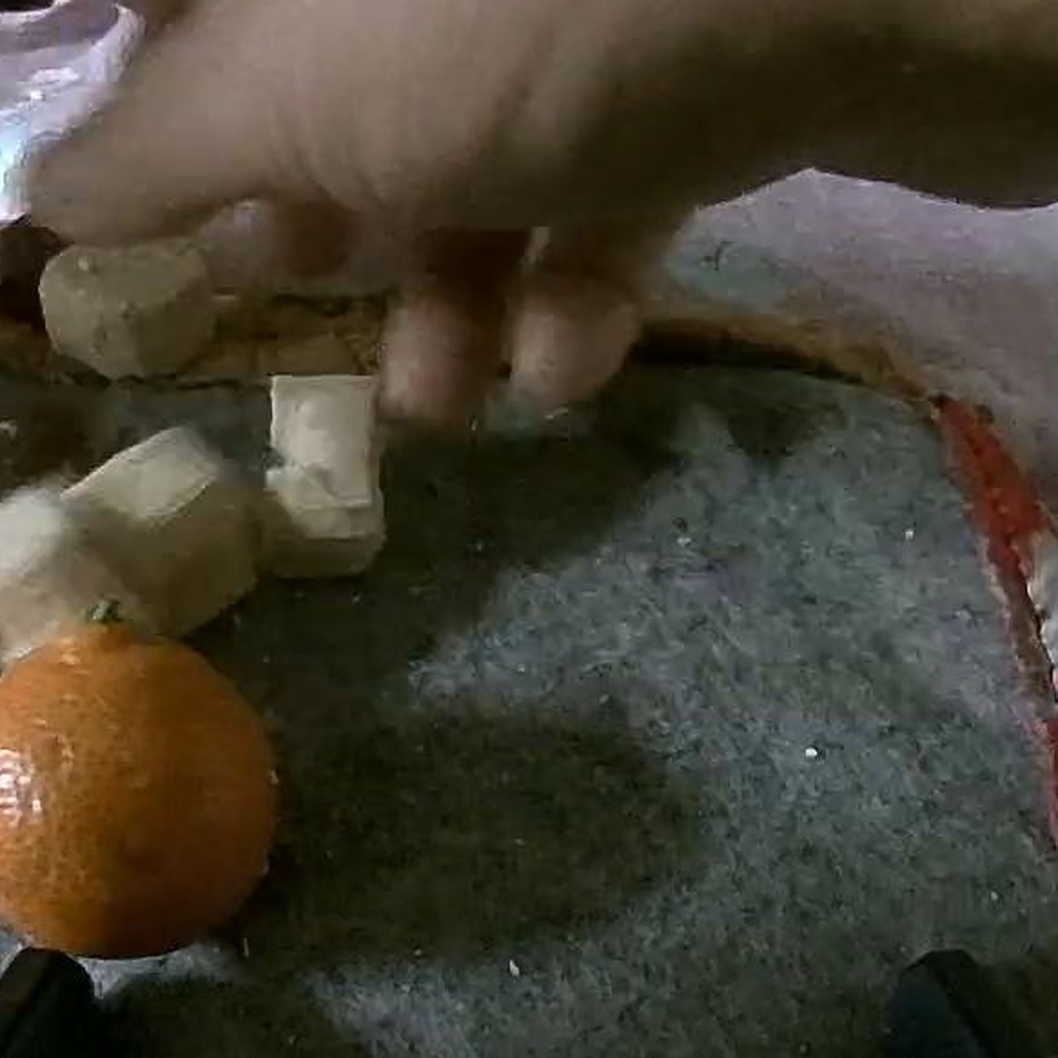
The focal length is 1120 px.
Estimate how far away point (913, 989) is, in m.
0.10
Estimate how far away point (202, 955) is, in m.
0.12
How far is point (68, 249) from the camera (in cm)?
17.3
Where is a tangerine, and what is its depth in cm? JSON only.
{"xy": [107, 773], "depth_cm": 9.9}
